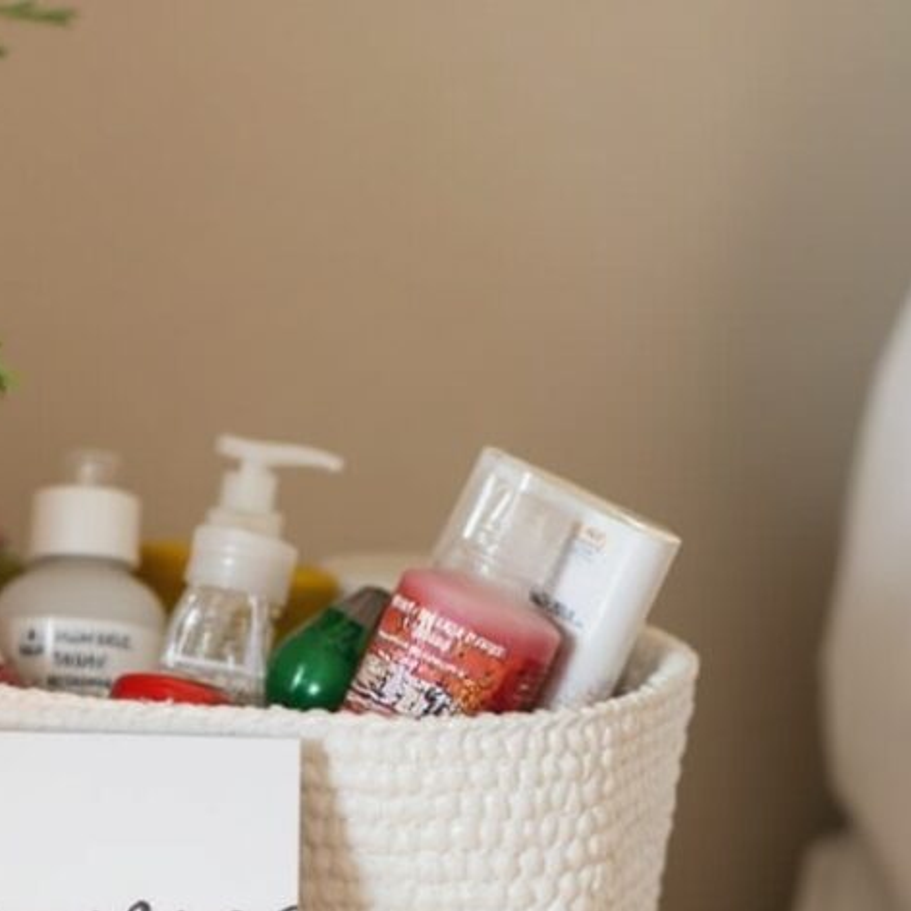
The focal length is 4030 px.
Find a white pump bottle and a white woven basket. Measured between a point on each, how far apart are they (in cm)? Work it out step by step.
White pump bottle: pixel (240, 572), depth ~ 105.4 cm
White woven basket: pixel (390, 873), depth ~ 101.3 cm
Difference across the image ~ 8.5 cm
Depth difference = 105.4 - 101.3 = 4.1 cm
Distance = sqrt(difference across the image**2 + depth difference**2) = sqrt(8.5**2 + 4.1**2) = 9.4 cm
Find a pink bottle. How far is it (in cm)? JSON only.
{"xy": [471, 610], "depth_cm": 100.9}
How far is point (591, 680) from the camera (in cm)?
103.1
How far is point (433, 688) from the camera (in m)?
1.013
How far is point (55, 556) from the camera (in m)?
1.088
